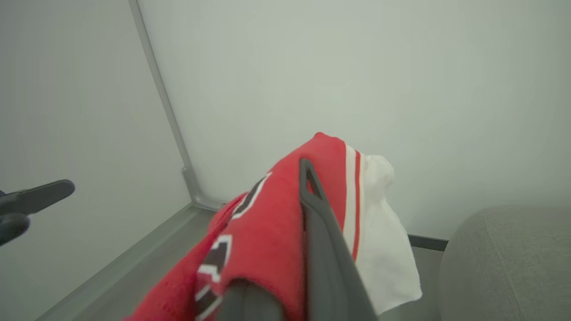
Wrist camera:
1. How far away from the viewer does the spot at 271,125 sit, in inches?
Estimated at 28.6 inches.
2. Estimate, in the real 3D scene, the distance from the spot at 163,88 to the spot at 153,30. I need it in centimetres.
~19.3 centimetres
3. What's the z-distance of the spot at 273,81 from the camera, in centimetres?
Roughly 65.7 centimetres from the viewpoint.
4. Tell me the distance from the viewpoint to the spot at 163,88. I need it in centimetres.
83.3 centimetres from the camera.
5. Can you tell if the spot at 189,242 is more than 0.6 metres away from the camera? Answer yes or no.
yes
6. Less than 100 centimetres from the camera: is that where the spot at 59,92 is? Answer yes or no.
yes
